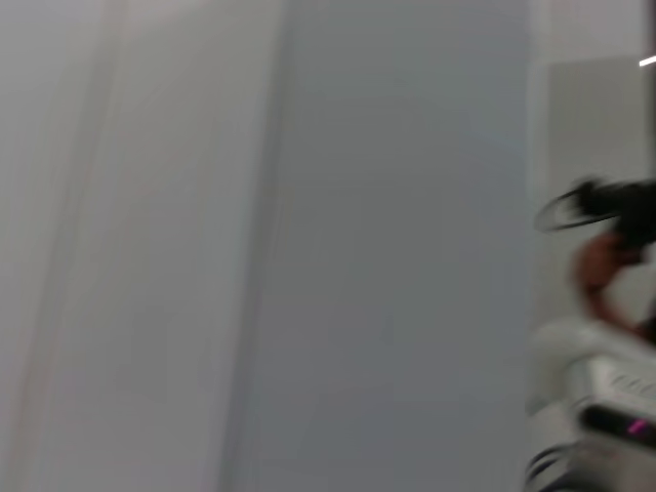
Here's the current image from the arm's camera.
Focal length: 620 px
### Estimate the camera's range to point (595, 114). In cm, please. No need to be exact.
147 cm

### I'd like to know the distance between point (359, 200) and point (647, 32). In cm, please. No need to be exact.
106 cm

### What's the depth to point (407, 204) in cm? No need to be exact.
81 cm

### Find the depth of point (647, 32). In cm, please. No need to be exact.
148 cm

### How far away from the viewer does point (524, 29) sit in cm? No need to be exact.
80 cm

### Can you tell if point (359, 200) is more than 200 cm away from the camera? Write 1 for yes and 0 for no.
0

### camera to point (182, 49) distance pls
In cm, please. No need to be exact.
71 cm

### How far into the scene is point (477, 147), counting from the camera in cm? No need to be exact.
80 cm

